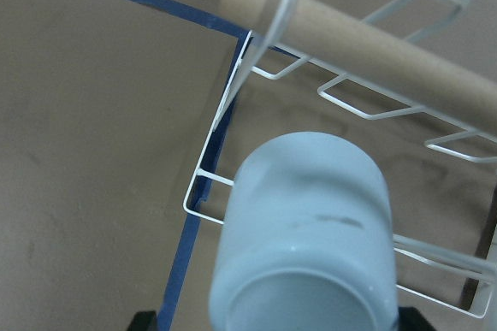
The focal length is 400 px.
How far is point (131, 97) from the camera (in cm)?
26.1
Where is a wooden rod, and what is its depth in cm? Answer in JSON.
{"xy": [324, 33], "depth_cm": 10.0}
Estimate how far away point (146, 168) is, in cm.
26.1
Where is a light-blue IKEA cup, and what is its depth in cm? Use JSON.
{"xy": [304, 305], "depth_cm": 11.5}
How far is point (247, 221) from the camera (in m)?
0.132
